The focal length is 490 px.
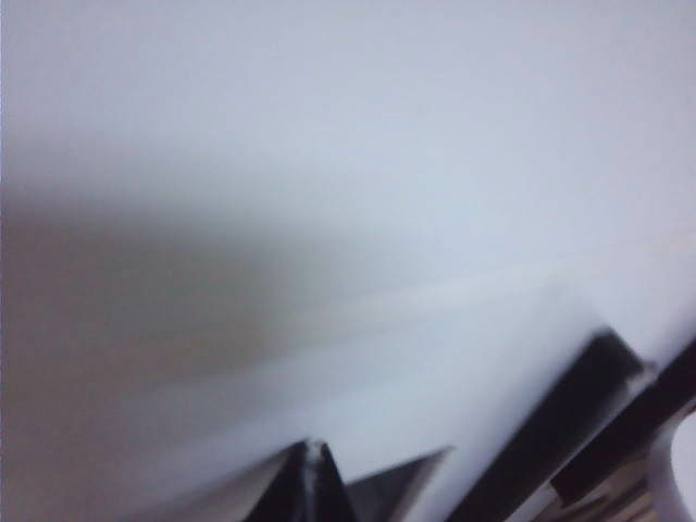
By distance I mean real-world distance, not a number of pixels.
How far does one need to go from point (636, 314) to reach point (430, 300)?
0.244 ft

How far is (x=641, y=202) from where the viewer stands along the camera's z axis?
0.089 m

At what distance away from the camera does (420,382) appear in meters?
0.098

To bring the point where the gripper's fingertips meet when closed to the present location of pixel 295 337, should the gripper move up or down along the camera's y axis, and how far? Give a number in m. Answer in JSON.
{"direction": "up", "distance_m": 0.027}

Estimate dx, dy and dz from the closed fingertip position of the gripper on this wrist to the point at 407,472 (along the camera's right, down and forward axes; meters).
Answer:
(0.022, 0.018, 0.036)

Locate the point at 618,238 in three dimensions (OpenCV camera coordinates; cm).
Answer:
(5.0, -0.4, 9.4)

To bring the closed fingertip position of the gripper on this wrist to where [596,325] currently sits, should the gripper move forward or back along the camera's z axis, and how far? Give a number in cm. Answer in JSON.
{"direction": "forward", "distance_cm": 2.3}

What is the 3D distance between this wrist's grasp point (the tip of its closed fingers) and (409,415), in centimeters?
2.4

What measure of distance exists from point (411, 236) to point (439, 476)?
0.339 feet

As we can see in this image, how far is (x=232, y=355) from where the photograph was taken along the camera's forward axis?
68 mm

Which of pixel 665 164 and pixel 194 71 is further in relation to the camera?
pixel 665 164

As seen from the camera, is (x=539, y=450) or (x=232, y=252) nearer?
(x=232, y=252)

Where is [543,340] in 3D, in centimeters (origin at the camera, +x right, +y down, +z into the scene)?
(4.1, 1.8, 11.0)

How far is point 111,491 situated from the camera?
77 mm

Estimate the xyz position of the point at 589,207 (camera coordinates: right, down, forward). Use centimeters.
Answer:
(3.9, -0.9, 8.3)

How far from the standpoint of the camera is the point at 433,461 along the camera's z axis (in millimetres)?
133

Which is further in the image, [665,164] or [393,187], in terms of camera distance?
[665,164]

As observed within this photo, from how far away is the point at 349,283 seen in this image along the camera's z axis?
0.068 meters

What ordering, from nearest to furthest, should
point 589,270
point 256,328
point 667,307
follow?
point 256,328, point 589,270, point 667,307

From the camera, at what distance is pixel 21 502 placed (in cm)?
6.8

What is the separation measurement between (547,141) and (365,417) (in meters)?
0.061

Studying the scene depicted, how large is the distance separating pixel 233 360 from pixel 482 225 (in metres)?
0.041

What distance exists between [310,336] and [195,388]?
0.017m

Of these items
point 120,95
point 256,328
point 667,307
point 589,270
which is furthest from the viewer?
point 667,307

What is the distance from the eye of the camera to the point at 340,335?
0.249 ft

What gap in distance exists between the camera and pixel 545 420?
142 millimetres

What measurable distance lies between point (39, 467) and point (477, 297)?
0.228 ft
